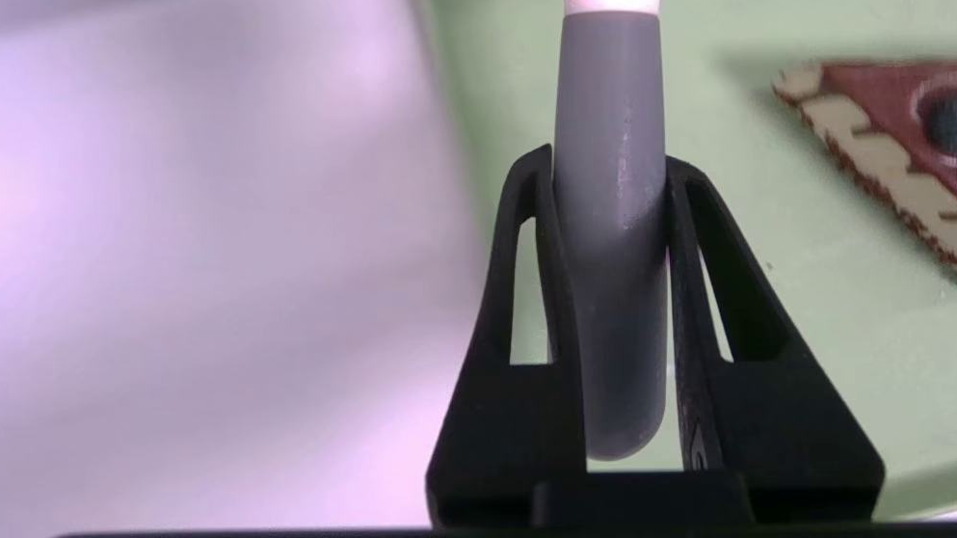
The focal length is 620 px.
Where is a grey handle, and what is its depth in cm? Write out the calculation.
Position in the image: (611, 83)
Edges: (608, 12), (612, 458)
Apparent size = √((612 − 608)² + (458 − 12)²) = 446 px
True size ≈ 9.1 cm
Depth = focal length × true size / apparent size = 620 × 9.1 / 446 = 12.7 cm
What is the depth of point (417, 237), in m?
0.21
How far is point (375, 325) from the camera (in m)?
0.21
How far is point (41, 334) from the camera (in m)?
0.21
